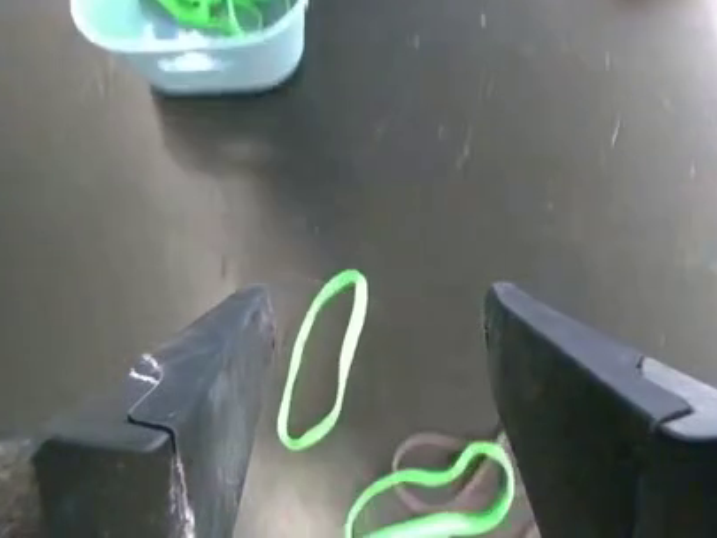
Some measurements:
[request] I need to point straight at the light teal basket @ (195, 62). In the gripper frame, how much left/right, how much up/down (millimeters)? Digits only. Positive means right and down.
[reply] (-72, -31)
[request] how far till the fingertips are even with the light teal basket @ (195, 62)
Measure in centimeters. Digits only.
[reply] 16.9
